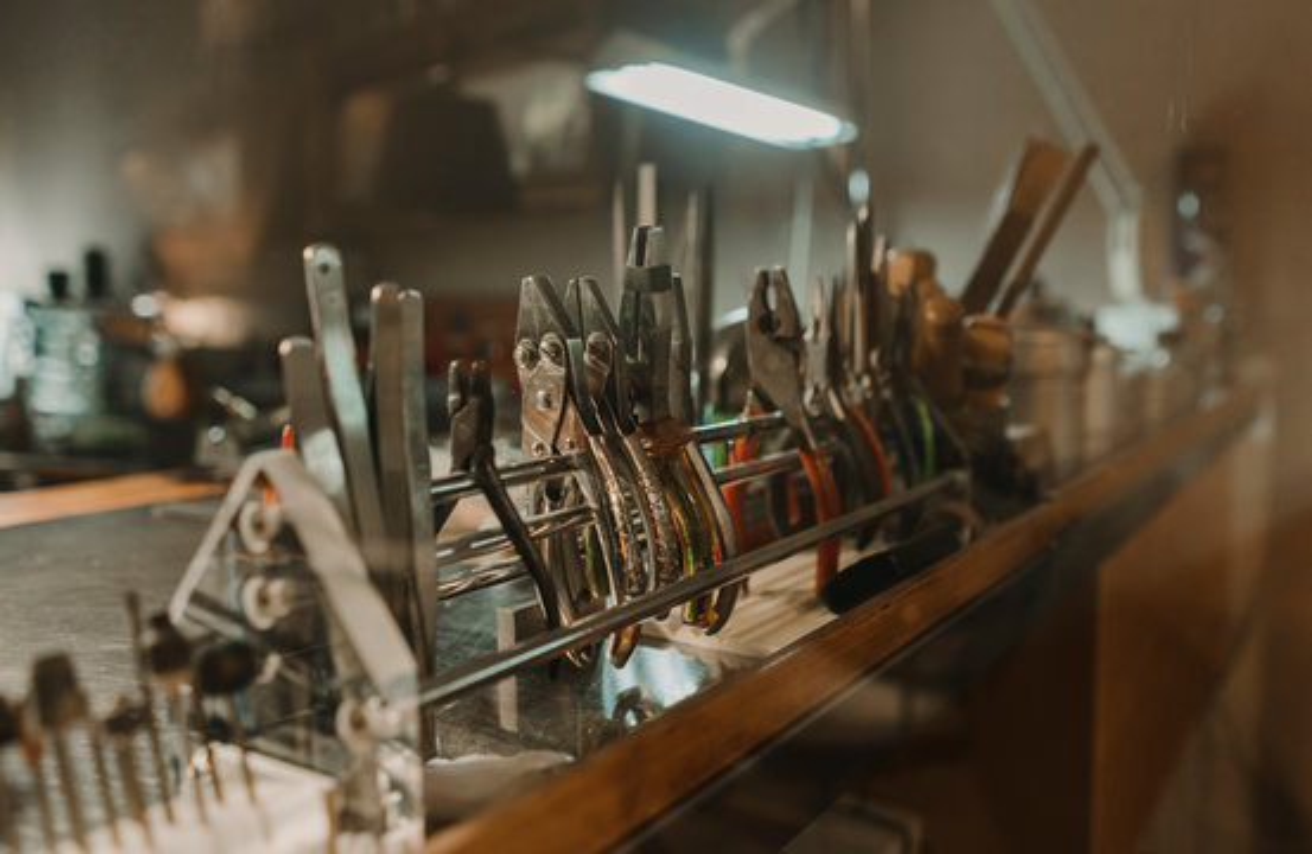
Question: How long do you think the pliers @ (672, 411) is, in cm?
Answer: approximately 14.9 centimetres

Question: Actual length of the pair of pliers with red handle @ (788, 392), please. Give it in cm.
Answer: approximately 13.2 centimetres

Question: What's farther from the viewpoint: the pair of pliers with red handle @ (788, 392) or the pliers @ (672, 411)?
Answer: the pair of pliers with red handle

